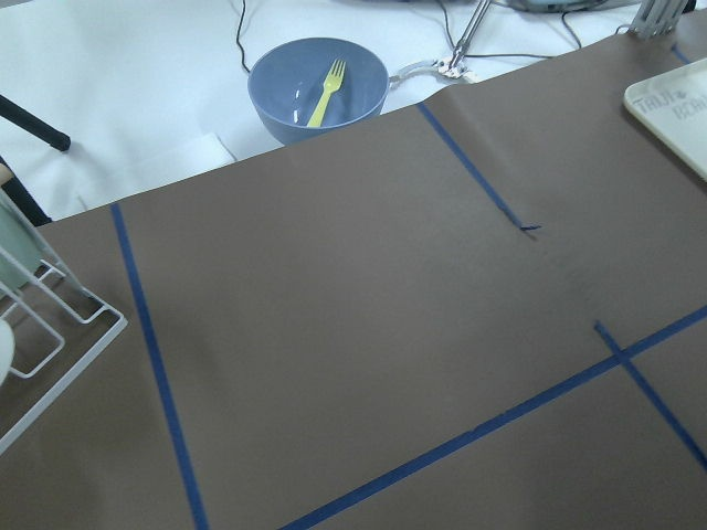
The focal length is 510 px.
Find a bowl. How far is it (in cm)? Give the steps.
Location: (285, 80)
Edges: (254, 104), (381, 62)
Apparent span = √((381 − 254)² + (104 − 62)²) = 134 px
True span ≈ 19.0 cm
Distance = focal length × true span / apparent span = 510 × 19.0 / 134 = 72.3 cm
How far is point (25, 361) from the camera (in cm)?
47.9
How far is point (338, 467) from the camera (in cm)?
42.9
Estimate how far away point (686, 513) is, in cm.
40.4
